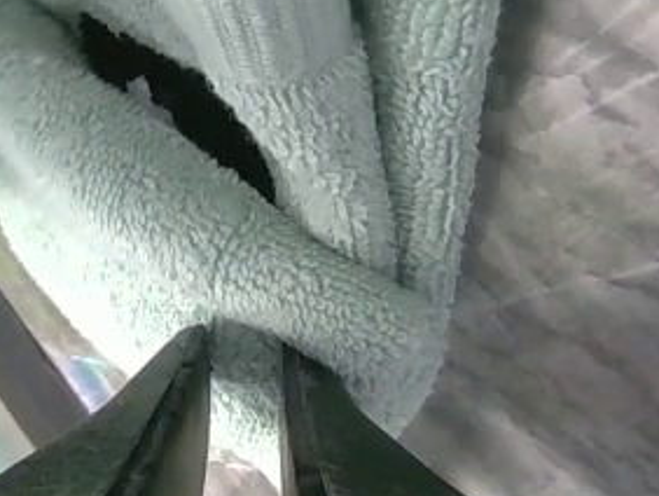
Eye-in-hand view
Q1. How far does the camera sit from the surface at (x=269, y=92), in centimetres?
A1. 10.6cm.

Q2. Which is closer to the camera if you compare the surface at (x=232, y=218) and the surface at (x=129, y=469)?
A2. The surface at (x=129, y=469).

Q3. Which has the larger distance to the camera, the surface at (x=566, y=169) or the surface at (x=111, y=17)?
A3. The surface at (x=111, y=17).

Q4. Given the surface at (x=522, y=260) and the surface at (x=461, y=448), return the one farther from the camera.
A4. The surface at (x=461, y=448).

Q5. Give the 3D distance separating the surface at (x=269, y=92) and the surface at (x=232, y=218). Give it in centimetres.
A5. 2.9cm.

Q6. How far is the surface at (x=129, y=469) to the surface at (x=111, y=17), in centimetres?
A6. 8.2cm.

